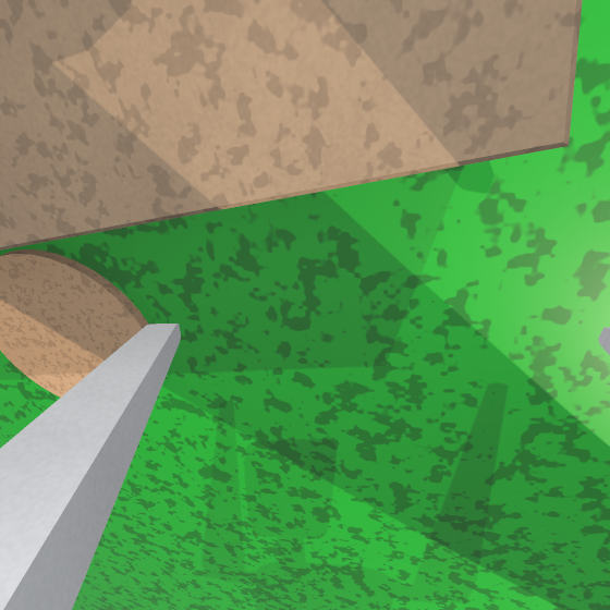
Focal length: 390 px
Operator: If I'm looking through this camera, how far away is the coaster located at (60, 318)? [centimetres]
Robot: 16.2 centimetres.
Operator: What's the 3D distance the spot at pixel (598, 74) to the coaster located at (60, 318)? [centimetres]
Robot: 19.2 centimetres.
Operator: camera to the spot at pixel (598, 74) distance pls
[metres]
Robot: 0.086 metres.
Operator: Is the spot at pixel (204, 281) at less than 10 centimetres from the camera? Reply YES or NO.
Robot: NO.
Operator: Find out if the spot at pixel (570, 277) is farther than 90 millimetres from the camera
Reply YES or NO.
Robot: YES.
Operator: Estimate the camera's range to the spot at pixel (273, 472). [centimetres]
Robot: 19.6 centimetres.
